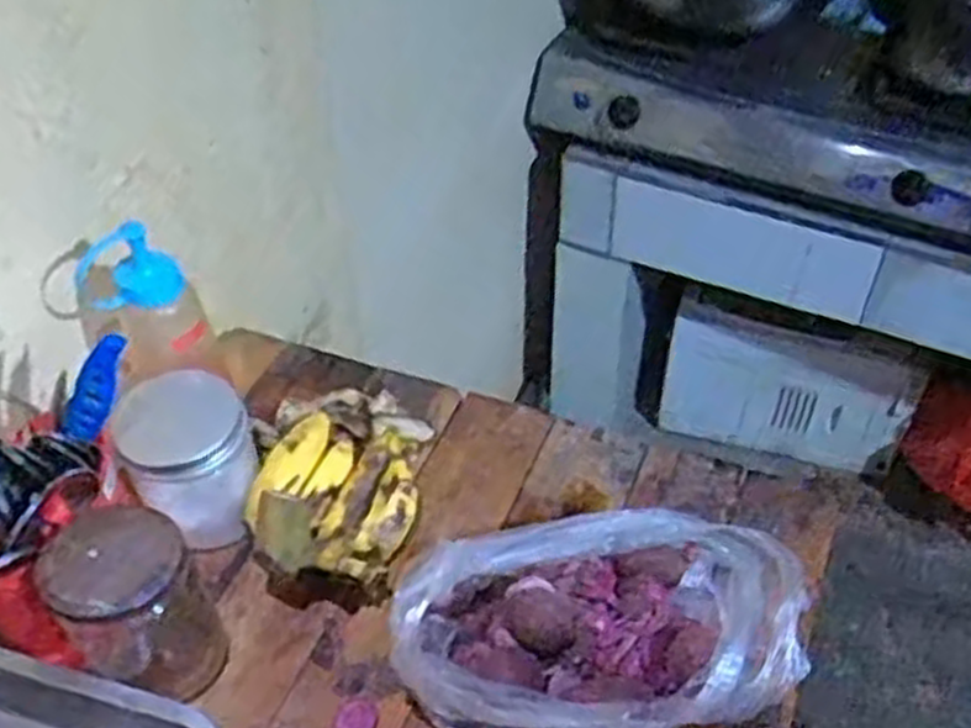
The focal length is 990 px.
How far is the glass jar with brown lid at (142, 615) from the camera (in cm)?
64.0
